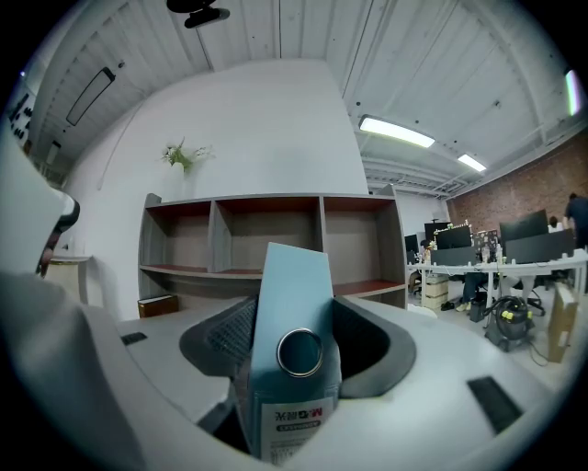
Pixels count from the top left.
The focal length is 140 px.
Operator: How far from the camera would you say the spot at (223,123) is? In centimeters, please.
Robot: 58.5cm
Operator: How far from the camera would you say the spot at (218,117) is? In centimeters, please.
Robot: 59.4cm
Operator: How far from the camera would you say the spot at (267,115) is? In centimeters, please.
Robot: 60.3cm
